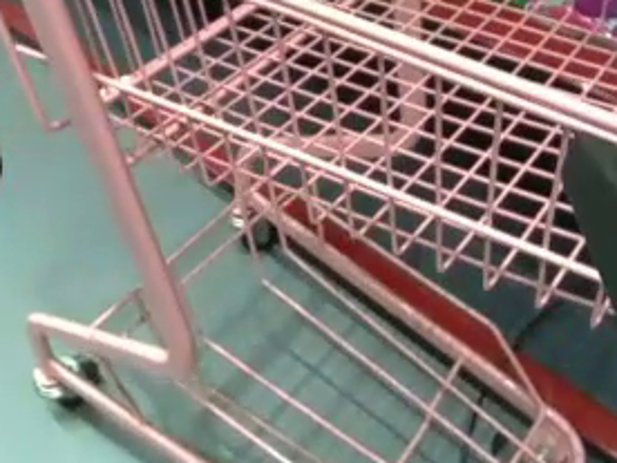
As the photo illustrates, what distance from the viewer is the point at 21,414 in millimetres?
927

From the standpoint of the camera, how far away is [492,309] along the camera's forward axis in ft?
3.210

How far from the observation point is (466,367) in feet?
3.061

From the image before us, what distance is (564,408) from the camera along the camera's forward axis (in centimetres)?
89.3

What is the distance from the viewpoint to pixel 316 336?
100.5 centimetres

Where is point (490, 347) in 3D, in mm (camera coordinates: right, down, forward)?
(221, 141, 941)

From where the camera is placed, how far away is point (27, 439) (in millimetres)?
905

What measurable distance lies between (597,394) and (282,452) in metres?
0.378

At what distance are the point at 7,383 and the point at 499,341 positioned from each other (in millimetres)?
633

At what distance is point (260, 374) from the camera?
965 mm

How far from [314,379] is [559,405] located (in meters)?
0.293

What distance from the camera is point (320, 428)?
924 mm

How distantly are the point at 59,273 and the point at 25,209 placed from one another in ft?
0.518

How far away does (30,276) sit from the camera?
106.8cm

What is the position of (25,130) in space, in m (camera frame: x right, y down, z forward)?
(-0.521, -0.186, 1.284)

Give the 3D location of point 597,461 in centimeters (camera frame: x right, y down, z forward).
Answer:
(33.0, 26.4, 89.9)
